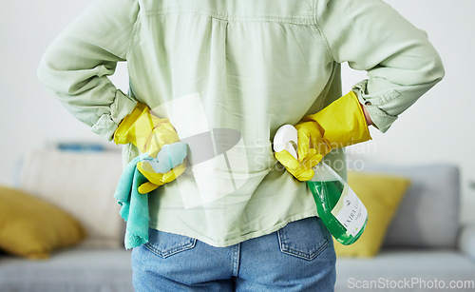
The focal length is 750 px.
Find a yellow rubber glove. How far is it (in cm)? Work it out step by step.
Location: (326, 135)
Endpoints: (286, 168), (360, 106)
Span in the image = √((360 - 286)² + (168 - 106)²) = 97 px
Physical span ≈ 20.0 cm
Depth = focal length × physical span / span in the image = 750 × 20.0 / 97 = 154.6 cm
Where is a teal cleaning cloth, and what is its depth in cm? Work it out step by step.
Location: (139, 200)
Endpoints: (125, 247), (165, 145)
Span in the image = √((165 - 125)² + (247 - 145)²) = 110 px
Physical span ≈ 21.6 cm
Depth = focal length × physical span / span in the image = 750 × 21.6 / 110 = 147.3 cm
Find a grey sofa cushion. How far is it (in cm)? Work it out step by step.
Location: (425, 206)
Endpoints: (424, 165), (426, 246)
Span in the image = √((426 - 424)² + (246 - 165)²) = 81 px
Physical span ≈ 34.7 cm
Depth = focal length × physical span / span in the image = 750 × 34.7 / 81 = 321.3 cm
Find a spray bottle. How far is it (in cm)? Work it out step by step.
Location: (329, 194)
Endpoints: (280, 127), (359, 236)
Span in the image = √((359 - 280)² + (236 - 127)²) = 135 px
Physical span ≈ 27.5 cm
Depth = focal length × physical span / span in the image = 750 × 27.5 / 135 = 152.8 cm
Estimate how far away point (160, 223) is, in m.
1.48
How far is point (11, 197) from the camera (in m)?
3.01
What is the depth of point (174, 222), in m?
1.46
